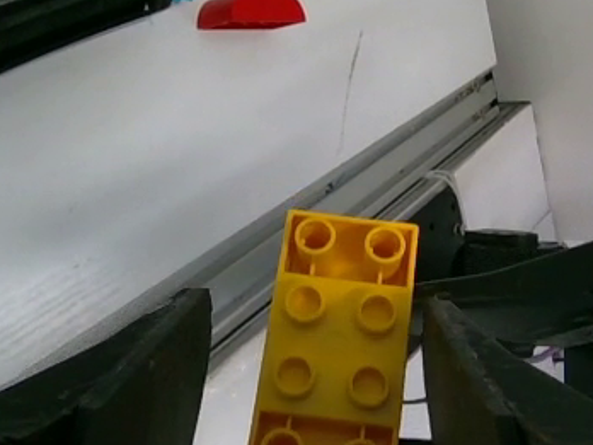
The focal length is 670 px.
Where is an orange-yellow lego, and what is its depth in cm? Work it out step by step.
Position in the image: (329, 392)
Edges: (266, 348), (404, 366)
Apparent size = √((404 - 266)² + (366 - 348)²) = 139 px
Real size ≈ 3.1 cm
Distance from the camera = focal length × real size / apparent size = 670 × 3.1 / 139 = 14.9 cm
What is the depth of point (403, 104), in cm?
56.9
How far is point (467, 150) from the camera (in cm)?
65.7
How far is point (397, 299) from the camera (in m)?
0.15
